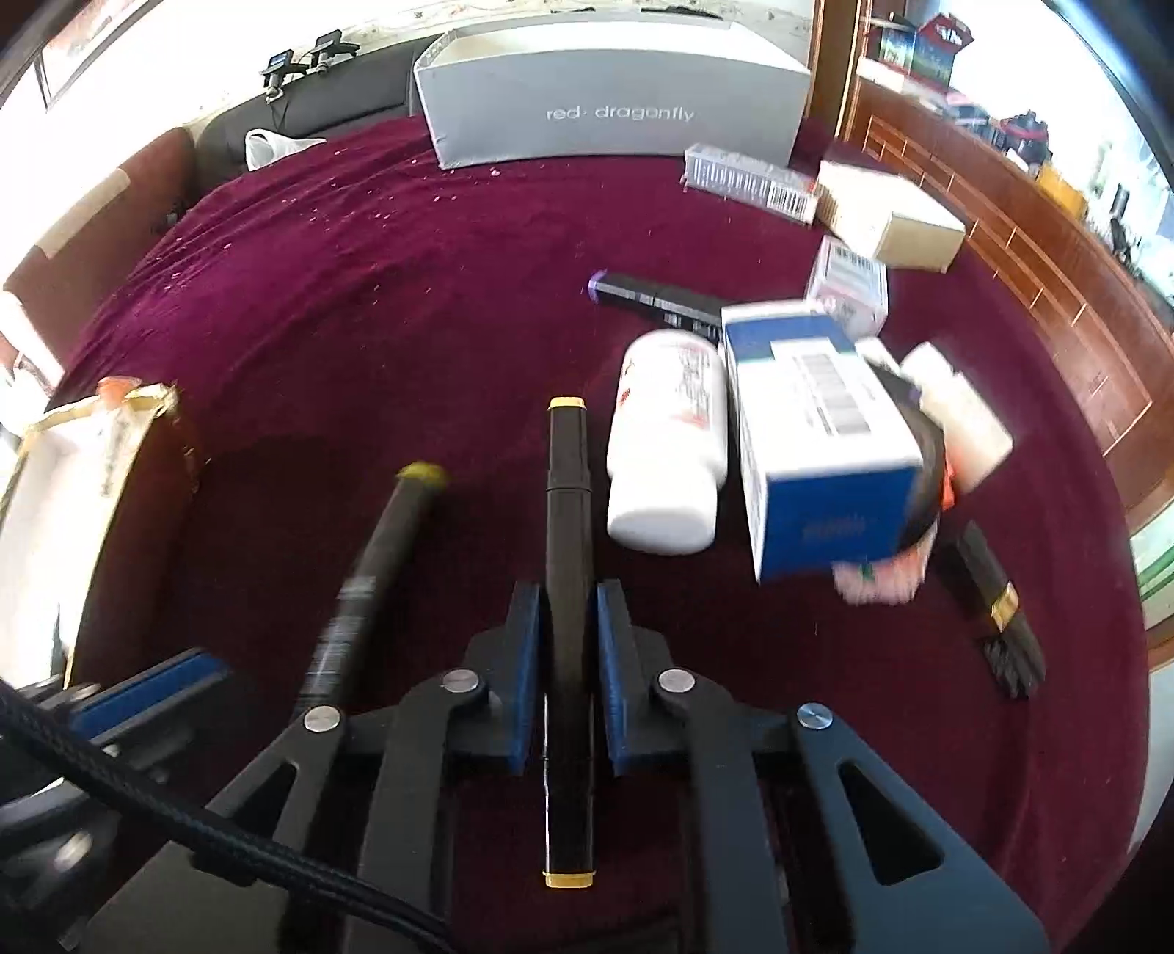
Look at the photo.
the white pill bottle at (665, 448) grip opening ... 3.4 centimetres
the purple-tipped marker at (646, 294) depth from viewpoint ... 17.5 centimetres
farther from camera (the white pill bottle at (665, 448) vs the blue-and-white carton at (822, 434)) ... the white pill bottle
